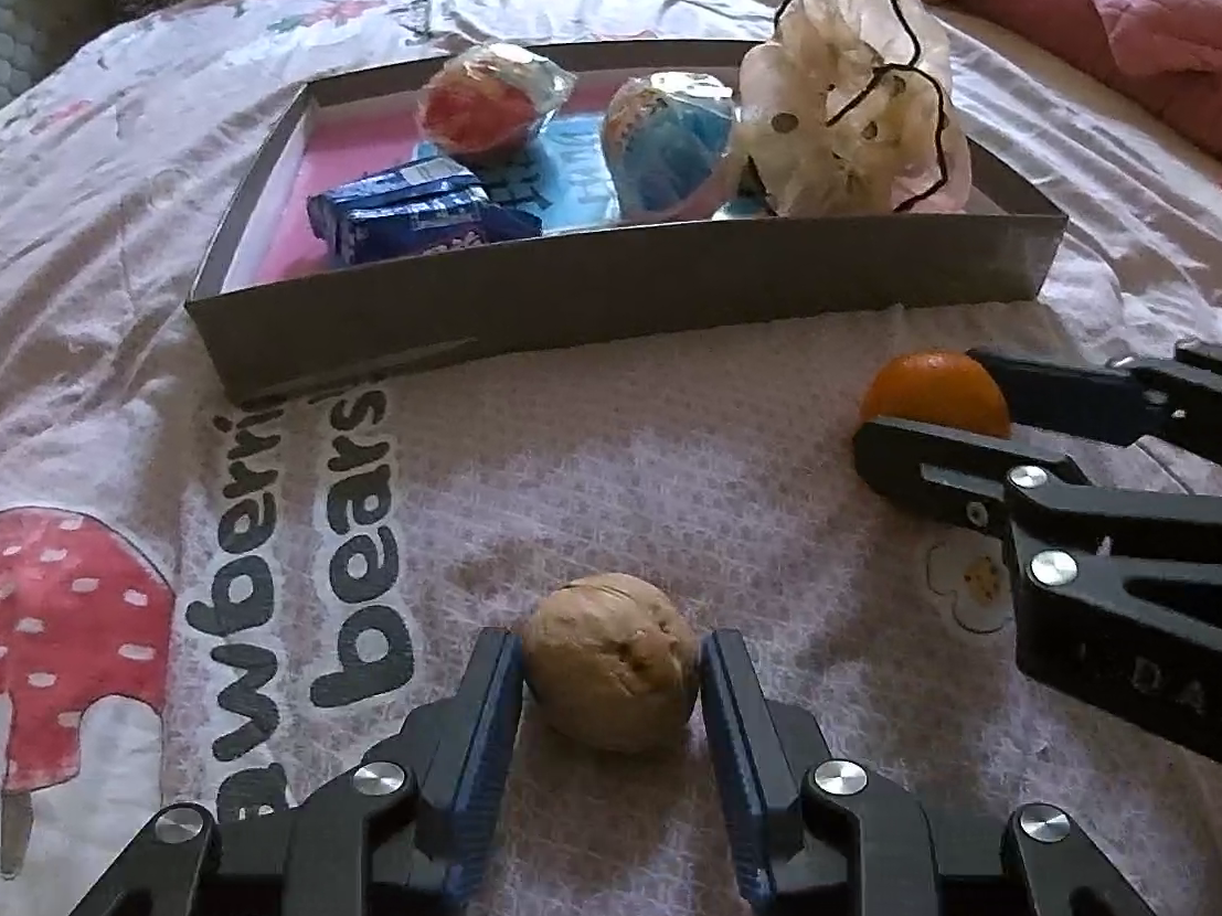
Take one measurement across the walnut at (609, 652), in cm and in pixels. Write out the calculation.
Real size ≈ 3.3 cm
Edge pixels: (604, 753), (613, 573)
Apparent size = sqrt((613 - 604)^2 + (753 - 573)^2) = 180 px
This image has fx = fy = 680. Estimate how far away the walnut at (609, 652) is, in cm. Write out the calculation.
Depth = focal length * real size / apparent size = 680 * 3.3 / 180 = 12.5 cm
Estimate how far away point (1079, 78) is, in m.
0.539
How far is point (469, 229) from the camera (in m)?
0.204
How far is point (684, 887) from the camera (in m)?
0.105
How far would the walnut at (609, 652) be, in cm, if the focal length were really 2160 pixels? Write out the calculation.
Depth = focal length * real size / apparent size = 2160 * 3.3 / 180 = 39.6 cm
